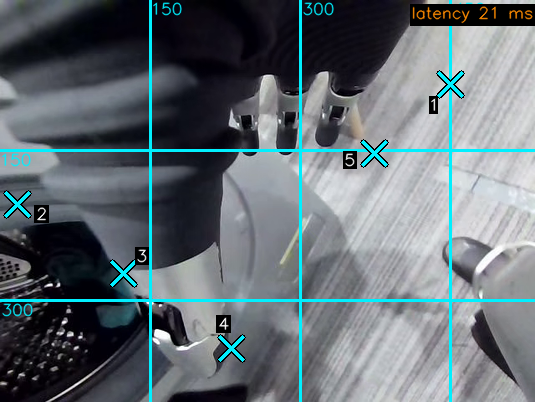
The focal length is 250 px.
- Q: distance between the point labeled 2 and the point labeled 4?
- 41.4 centimetres
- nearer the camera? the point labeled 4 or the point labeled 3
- the point labeled 3
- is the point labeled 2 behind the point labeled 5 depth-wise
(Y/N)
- N
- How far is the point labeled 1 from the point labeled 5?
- 19.5 centimetres
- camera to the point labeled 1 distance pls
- 51.8 centimetres
